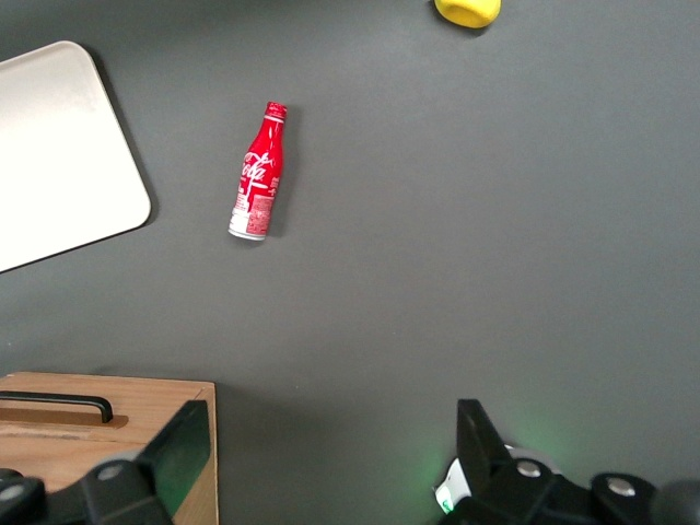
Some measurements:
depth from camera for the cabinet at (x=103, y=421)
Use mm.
552 mm

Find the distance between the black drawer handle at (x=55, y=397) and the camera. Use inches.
22.0 in

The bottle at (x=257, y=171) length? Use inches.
7.6 in

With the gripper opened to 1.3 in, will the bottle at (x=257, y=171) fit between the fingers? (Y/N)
N

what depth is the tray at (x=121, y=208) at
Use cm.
62.9 cm

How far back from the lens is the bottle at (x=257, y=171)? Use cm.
58.1 cm

